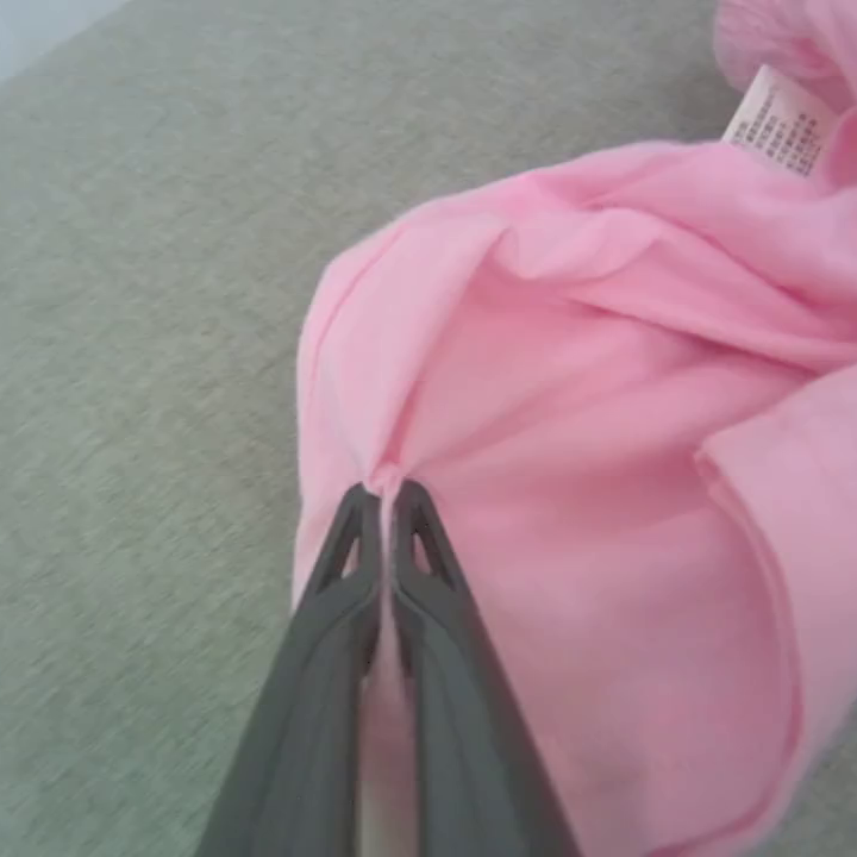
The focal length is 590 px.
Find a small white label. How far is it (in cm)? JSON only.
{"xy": [783, 120], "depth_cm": 13.2}
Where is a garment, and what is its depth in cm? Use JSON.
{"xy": [699, 358], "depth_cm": 12.3}
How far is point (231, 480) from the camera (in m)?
0.138
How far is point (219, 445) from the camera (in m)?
0.142
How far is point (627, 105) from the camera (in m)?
0.186
